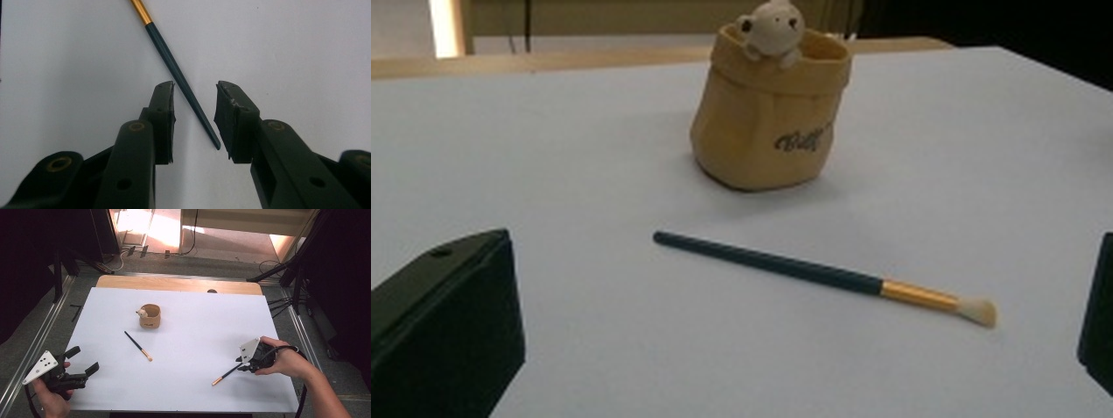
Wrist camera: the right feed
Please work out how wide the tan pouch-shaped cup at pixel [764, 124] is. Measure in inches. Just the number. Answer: 2.9
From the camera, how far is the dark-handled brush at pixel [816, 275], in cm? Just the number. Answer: 26.5
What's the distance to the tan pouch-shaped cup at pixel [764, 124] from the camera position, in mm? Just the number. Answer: 299
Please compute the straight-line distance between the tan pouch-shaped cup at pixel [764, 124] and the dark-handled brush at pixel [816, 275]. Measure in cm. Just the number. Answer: 8.8
